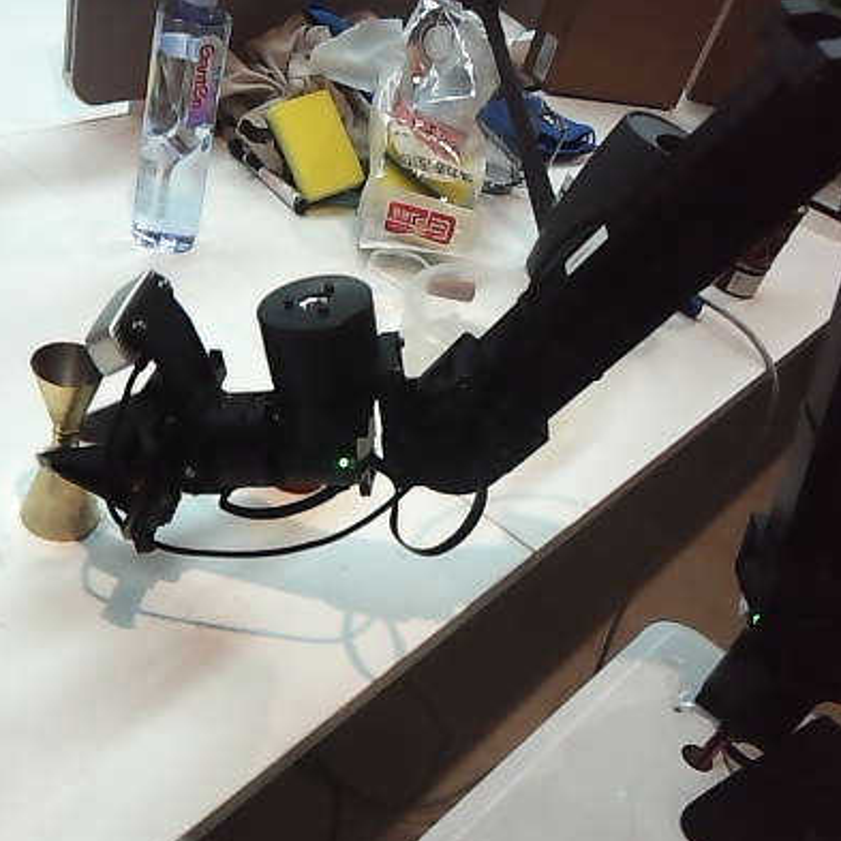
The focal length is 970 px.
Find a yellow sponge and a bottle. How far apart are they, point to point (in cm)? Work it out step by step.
Yellow sponge: pixel (307, 127), depth ≈ 101.9 cm
Bottle: pixel (161, 200), depth ≈ 88.4 cm
Offset in the image plane ≈ 18.0 cm
Depth offset = 101.9 − 88.4 = 13.5 cm
Distance = √(offset in the image plane² + depth offset²) = √(18.0² + 13.5²) = 22.5 cm
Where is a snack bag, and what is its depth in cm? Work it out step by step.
Pixel: (426, 146)
Edges: (371, 117), (483, 133)
Apparent span = √((483 − 371)² + (133 − 117)²) = 113 px
Real span ≈ 11.2 cm
Distance from the camera = focal length × real span ÷ apparent span = 970 × 11.2 ÷ 113 = 96.1 cm
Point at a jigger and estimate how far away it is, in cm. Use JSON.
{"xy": [60, 510], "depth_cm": 61.3}
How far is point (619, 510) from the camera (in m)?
1.969
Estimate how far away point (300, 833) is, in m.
1.317
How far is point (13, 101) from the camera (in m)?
1.073
